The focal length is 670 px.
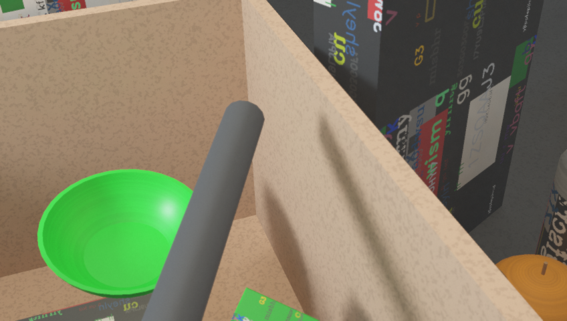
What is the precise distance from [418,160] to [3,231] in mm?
334

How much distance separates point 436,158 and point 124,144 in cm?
24.4

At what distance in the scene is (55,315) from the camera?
1.407 ft

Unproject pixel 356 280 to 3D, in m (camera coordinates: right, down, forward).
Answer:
(0.042, 0.069, 0.388)

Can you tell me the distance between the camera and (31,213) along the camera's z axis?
545mm

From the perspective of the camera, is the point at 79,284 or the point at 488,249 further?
the point at 488,249

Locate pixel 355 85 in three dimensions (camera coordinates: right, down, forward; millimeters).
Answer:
(44, -46, 417)

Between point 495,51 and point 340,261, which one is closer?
point 340,261

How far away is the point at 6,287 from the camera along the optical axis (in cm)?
56.0

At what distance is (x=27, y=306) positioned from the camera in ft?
1.777

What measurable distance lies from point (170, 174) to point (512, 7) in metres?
0.299

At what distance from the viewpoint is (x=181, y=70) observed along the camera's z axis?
1.706 ft

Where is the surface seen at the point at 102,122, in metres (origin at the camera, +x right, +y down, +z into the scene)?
(-0.140, -0.029, 0.522)

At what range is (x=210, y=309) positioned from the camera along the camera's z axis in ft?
1.749

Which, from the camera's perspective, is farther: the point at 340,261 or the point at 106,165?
the point at 106,165

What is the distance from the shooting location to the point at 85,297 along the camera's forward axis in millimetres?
548

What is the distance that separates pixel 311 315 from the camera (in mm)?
507

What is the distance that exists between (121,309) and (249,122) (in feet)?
0.564

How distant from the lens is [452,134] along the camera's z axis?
1.637 ft

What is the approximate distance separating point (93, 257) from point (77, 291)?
10.9 cm

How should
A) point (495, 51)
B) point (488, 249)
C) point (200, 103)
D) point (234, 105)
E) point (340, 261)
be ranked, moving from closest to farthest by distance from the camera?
point (234, 105) → point (340, 261) → point (495, 51) → point (200, 103) → point (488, 249)

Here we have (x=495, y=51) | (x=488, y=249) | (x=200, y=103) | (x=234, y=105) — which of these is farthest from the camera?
(x=488, y=249)

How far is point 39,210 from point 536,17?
1.378 ft
